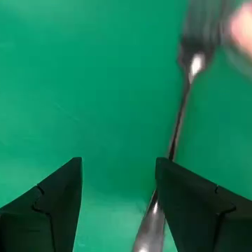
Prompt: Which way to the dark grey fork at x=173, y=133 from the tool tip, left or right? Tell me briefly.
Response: Right, as far as I can tell.

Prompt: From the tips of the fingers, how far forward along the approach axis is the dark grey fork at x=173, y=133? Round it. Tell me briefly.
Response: Roughly 2 inches ahead of the tips.

